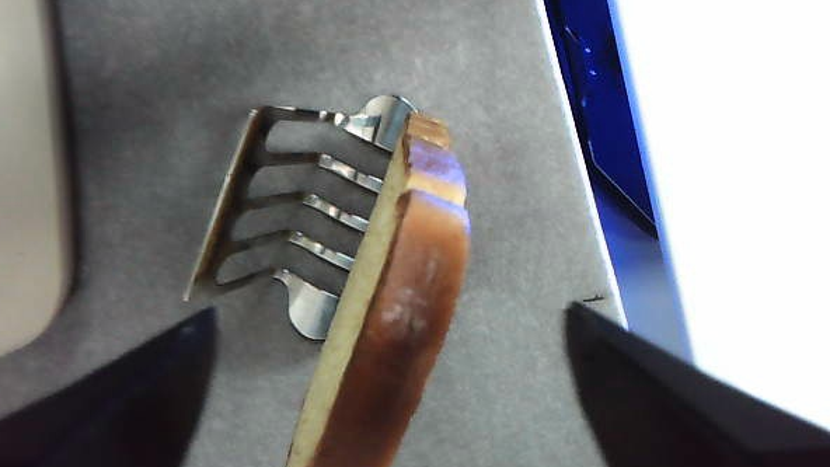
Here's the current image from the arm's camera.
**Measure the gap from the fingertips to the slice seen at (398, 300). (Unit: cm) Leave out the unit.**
2.2

